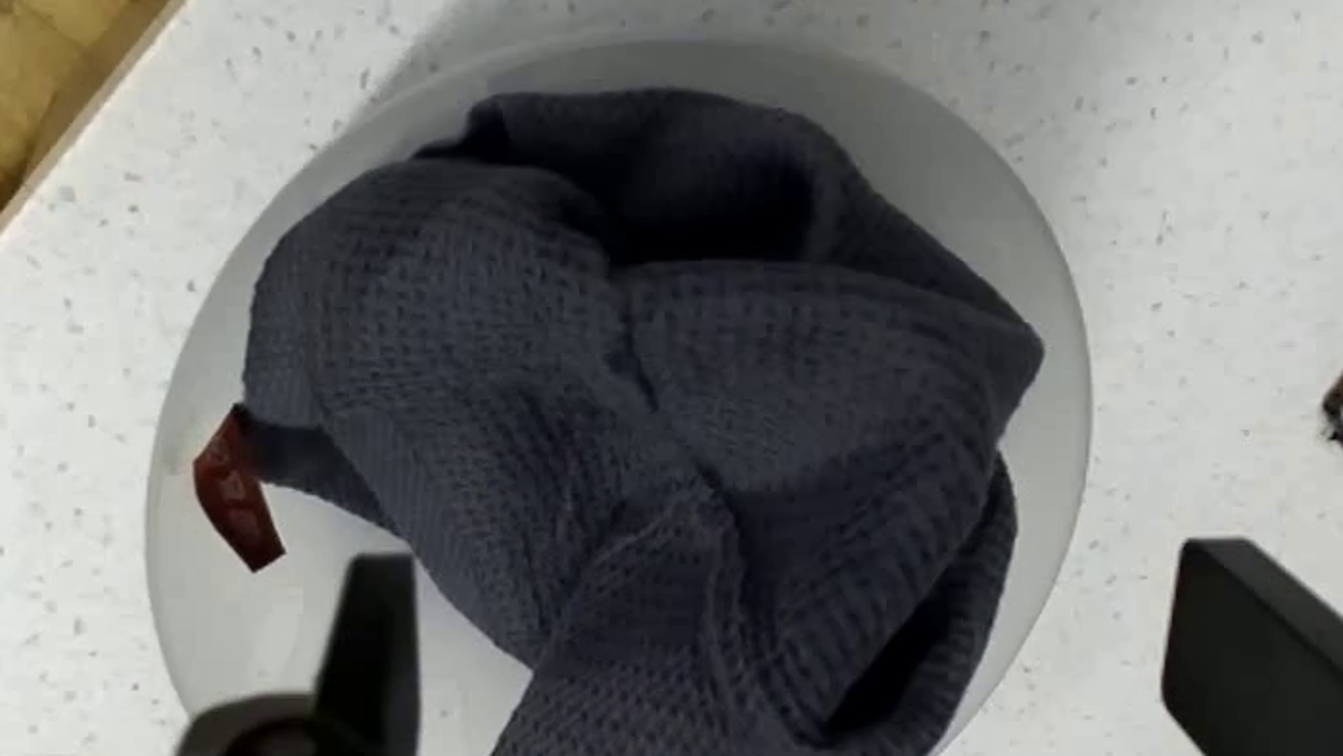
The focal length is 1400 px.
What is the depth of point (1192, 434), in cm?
42.3
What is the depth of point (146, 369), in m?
0.339
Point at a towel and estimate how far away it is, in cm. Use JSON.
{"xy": [710, 442], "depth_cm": 29.0}
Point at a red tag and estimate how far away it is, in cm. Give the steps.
Location: (238, 496)
Edge pixels: (211, 437), (255, 570)
Size in the image = √((255 - 211)² + (570 - 437)²) = 140 px
Actual size ≈ 2.9 cm
Depth = focal length × actual size / size in the image = 1400 × 2.9 / 140 = 29.0 cm
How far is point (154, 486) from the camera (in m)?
0.258
